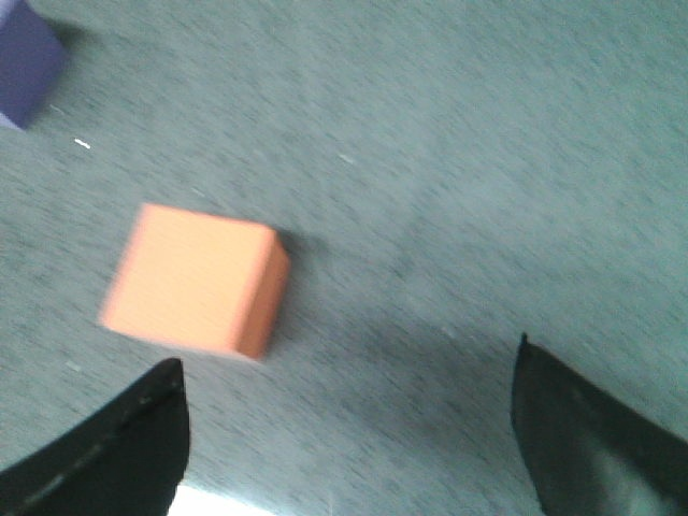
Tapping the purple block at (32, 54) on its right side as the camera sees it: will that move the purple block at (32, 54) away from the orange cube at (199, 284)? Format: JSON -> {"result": "yes"}
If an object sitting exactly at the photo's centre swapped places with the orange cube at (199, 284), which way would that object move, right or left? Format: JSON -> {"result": "left"}
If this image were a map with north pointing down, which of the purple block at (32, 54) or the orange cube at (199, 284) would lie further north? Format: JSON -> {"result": "the orange cube"}
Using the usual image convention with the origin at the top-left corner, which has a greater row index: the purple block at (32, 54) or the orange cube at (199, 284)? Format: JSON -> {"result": "the orange cube"}
